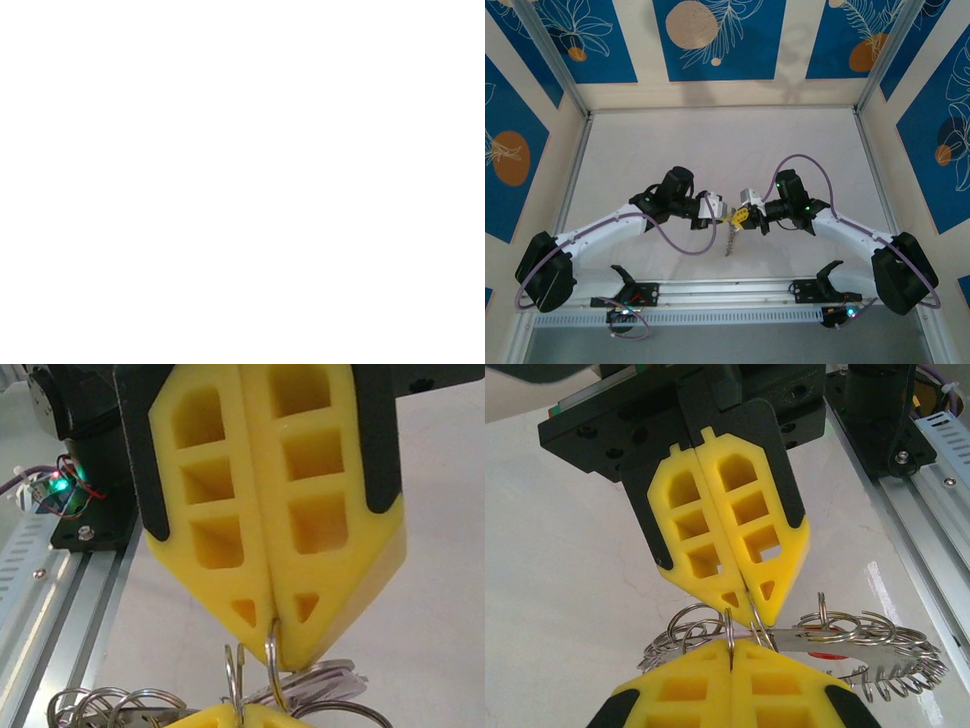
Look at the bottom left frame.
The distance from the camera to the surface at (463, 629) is 10.9 inches.
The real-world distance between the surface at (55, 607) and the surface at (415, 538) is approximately 11.0 inches.
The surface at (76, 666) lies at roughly 11.6 inches from the camera.
